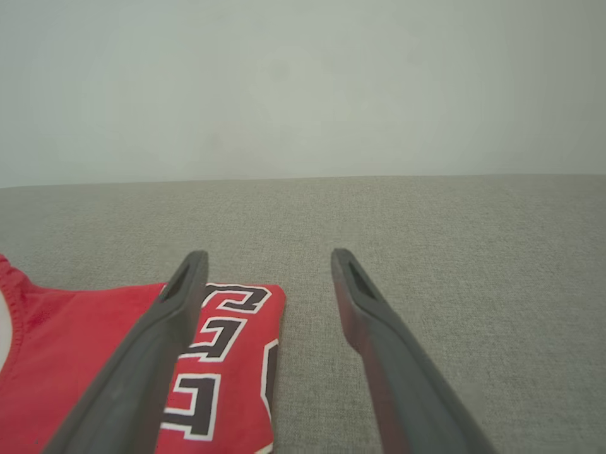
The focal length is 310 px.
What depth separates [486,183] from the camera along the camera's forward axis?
36.7cm

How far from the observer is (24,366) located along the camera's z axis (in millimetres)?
150

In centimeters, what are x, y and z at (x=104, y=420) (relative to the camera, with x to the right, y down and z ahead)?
(-3.7, 3.6, 5.2)

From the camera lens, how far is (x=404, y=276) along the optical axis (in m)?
0.223

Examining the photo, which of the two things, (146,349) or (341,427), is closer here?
(146,349)

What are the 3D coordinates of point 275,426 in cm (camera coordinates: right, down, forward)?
(-1.3, 9.7, 14.3)

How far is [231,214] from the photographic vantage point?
31.4 cm

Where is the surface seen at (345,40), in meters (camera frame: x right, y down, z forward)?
(0.059, -0.258, 0.449)

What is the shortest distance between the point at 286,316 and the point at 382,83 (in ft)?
1.321

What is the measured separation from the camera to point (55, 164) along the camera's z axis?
0.589m

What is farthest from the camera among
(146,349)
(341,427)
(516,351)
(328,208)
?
(328,208)

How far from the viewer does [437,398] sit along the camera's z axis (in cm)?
6.0

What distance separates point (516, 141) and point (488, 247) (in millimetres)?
334

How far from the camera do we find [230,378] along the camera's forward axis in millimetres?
138

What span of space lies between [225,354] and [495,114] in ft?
1.681

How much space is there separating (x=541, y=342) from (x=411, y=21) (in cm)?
42.3

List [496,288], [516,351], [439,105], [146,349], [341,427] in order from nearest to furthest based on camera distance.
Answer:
[146,349] → [341,427] → [516,351] → [496,288] → [439,105]

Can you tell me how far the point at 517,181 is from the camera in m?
0.368

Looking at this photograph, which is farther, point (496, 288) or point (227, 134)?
point (227, 134)

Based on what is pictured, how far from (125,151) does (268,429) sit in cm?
58.2

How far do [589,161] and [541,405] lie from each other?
50.9 centimetres

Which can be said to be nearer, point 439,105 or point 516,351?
point 516,351

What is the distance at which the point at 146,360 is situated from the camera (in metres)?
0.065
